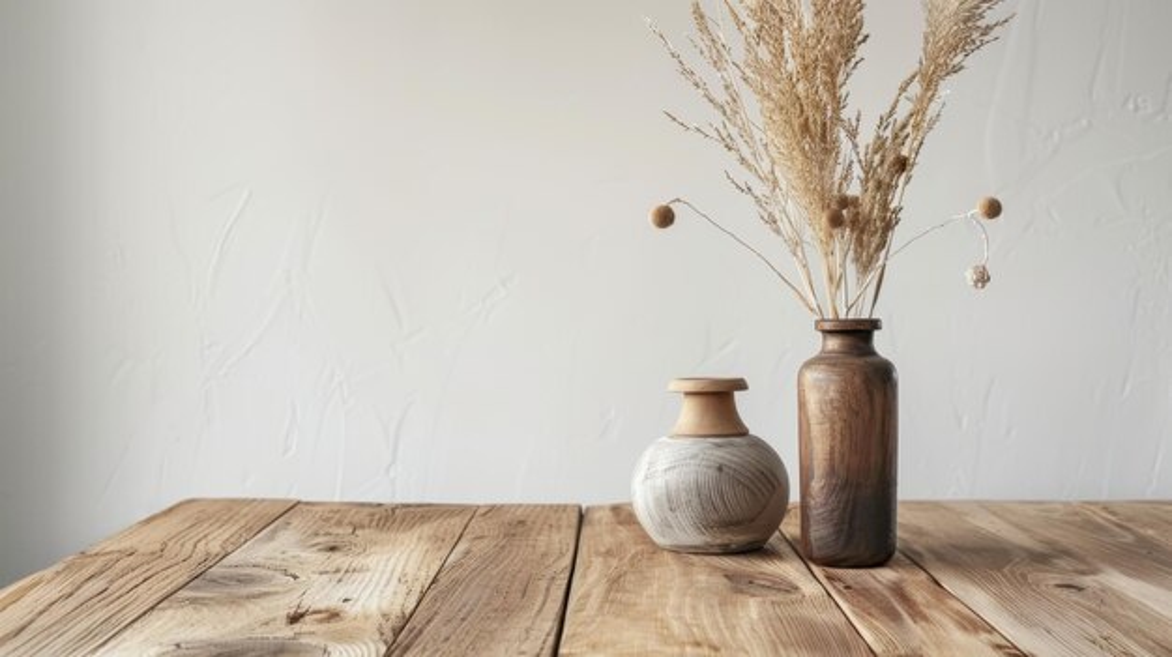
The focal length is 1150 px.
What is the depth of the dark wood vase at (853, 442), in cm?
106.4
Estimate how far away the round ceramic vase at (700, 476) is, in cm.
110.6
